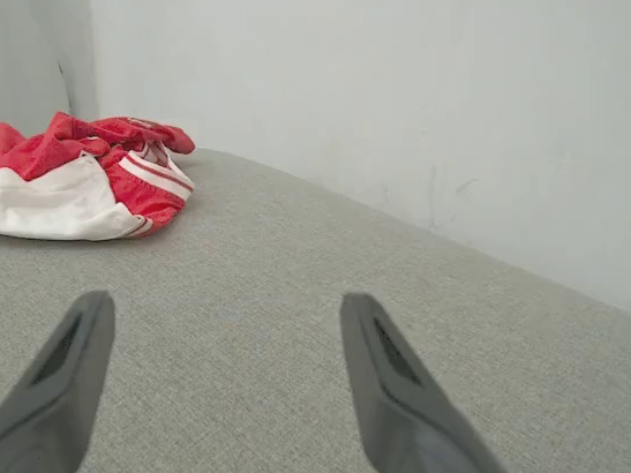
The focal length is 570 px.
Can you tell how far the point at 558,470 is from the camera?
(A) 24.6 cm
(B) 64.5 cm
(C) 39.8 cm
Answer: (A) 24.6 cm
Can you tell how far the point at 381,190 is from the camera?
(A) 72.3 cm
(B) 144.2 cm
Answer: (A) 72.3 cm
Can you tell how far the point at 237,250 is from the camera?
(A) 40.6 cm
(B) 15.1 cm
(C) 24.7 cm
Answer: (A) 40.6 cm
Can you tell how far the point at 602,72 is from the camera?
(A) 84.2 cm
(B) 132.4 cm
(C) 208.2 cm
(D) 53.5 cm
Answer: (D) 53.5 cm
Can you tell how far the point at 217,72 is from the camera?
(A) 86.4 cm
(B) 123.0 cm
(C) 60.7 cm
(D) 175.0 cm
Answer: (A) 86.4 cm
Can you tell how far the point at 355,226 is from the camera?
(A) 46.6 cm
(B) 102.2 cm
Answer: (A) 46.6 cm
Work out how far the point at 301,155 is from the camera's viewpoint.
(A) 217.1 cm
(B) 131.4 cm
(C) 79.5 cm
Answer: (C) 79.5 cm
